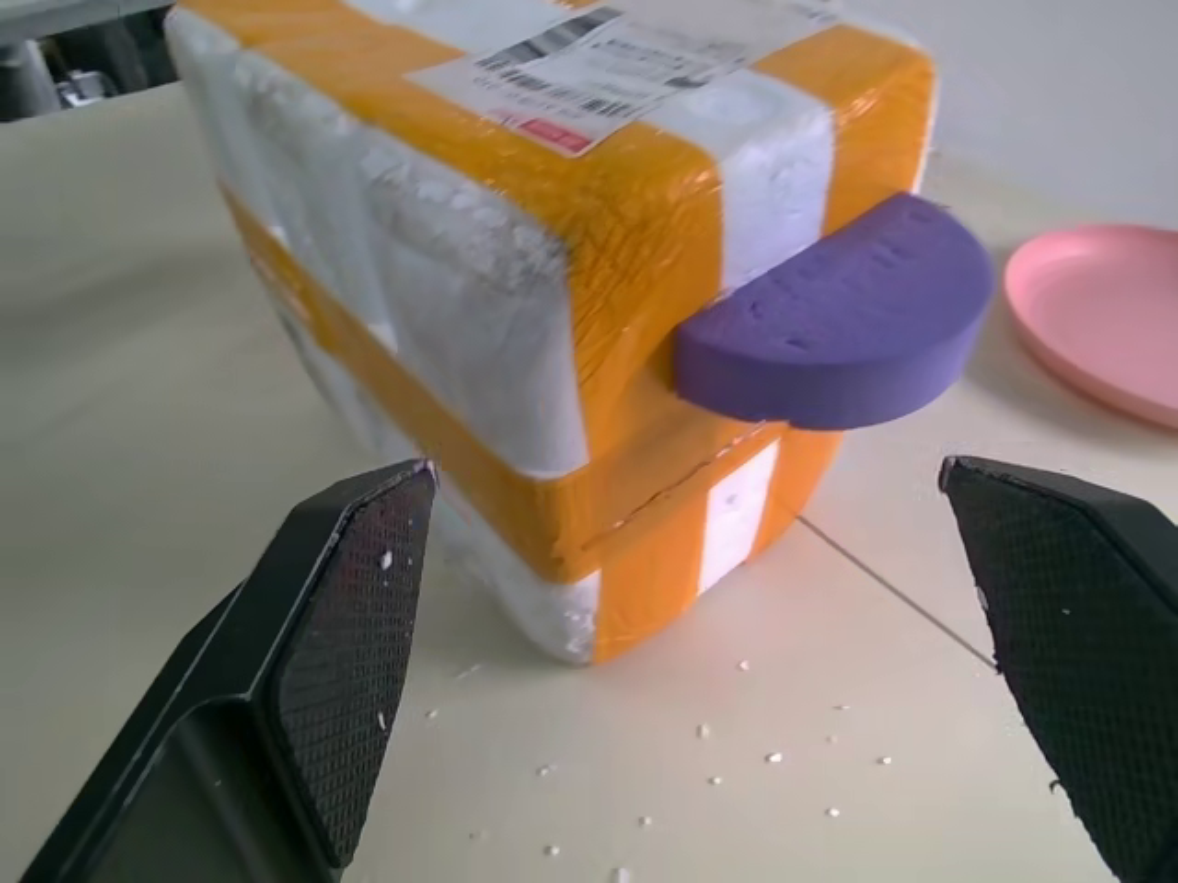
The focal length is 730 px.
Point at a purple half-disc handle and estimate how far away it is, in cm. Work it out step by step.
Pixel: (838, 313)
Endpoints: (792, 258), (890, 420)
Size in the image = √((890 - 792)² + (420 - 258)²) = 189 px
True size ≈ 4.7 cm
Depth = focal length · true size / size in the image = 730 · 4.7 / 189 = 18.2 cm
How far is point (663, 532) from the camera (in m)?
0.24
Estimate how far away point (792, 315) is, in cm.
16.9
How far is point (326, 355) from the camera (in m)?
0.31
